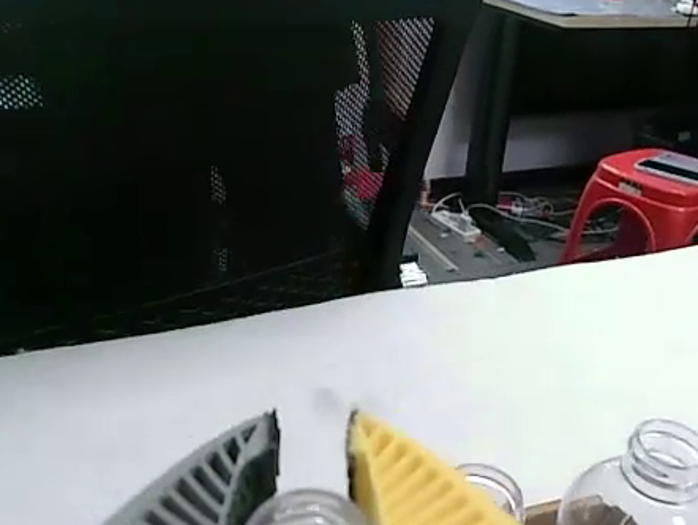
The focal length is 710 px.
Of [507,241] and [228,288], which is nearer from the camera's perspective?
[228,288]

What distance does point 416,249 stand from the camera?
1950 mm

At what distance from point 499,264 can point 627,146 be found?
759 mm

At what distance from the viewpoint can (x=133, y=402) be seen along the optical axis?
1.131ft

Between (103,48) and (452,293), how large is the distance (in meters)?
0.25

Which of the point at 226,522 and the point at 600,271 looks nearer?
the point at 226,522

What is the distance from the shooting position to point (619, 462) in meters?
0.18

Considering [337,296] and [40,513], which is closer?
[40,513]

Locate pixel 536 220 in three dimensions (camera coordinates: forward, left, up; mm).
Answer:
(2083, -546, 122)

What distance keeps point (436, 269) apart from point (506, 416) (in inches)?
60.17

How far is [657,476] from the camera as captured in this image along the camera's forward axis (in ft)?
0.55

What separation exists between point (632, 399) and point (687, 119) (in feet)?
6.54

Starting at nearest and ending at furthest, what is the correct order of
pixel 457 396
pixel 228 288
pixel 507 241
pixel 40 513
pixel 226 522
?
pixel 226 522 → pixel 40 513 → pixel 457 396 → pixel 228 288 → pixel 507 241

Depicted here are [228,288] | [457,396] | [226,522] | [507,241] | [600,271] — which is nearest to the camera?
[226,522]

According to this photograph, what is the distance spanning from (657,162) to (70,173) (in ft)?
4.57

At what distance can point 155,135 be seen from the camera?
1.530 ft

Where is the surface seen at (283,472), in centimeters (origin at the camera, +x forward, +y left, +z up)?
(30.8, 2.9, -9.2)

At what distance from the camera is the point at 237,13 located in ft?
1.35

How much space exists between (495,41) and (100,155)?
1669mm

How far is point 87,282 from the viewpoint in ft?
1.74

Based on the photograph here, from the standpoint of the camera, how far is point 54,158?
0.46 m

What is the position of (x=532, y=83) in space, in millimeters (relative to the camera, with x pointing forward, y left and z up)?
(2020, -516, 502)

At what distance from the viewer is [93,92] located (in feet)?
1.40
